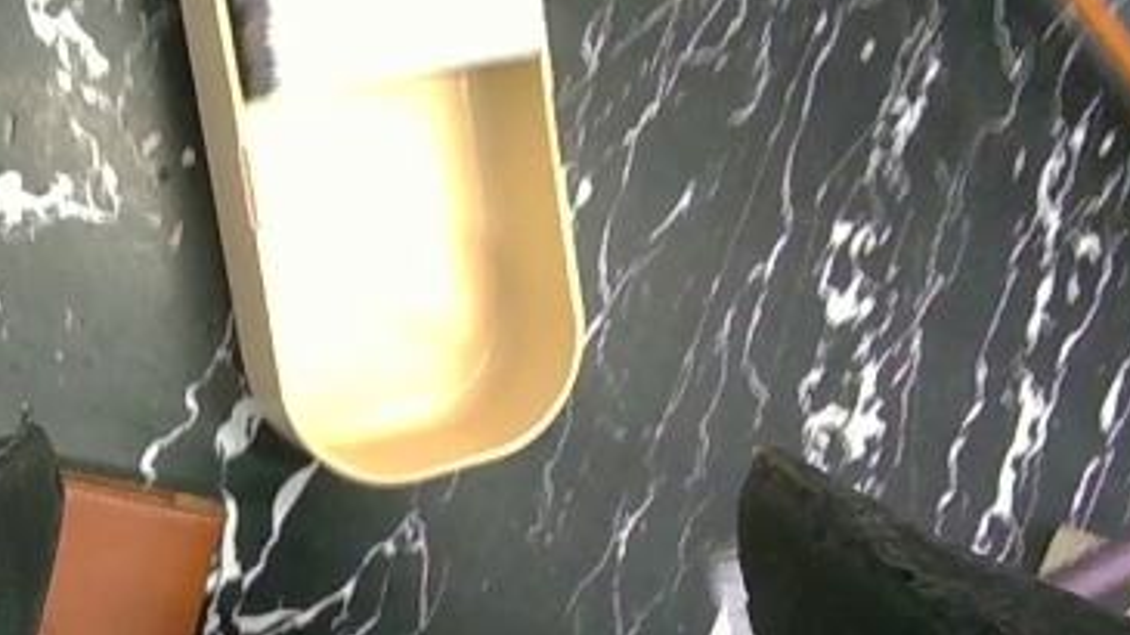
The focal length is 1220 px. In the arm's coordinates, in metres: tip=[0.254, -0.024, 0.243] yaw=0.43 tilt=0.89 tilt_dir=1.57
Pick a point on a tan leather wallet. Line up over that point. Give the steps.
Tan leather wallet: at (125, 602)
Spot straight below the gripper: (46, 303)
Offset right in the picture ≈ 0.018 m
Offset up in the picture ≈ -0.088 m
Picture right, in the arm's axes = (cos(yaw), sin(yaw)) = (cos(0.43), sin(0.43)) = (0.909, 0.417)
Picture up, in the arm's axes = (-sin(yaw), cos(yaw)) = (-0.417, 0.909)
Move = offset right × picture right + offset up × picture up = 0.018 × (0.909, 0.417) + (-0.088) × (-0.417, 0.909) = (0.053, -0.072) m
New position = tip + move = (0.254, -0.024) + (0.053, -0.072) = (0.307, -0.096) m
Length of the move = √(0.053² + (-0.072)²) = 0.089 m
Lined up already (within 0.02 m)? 0.089 ≥ 0.02, so no
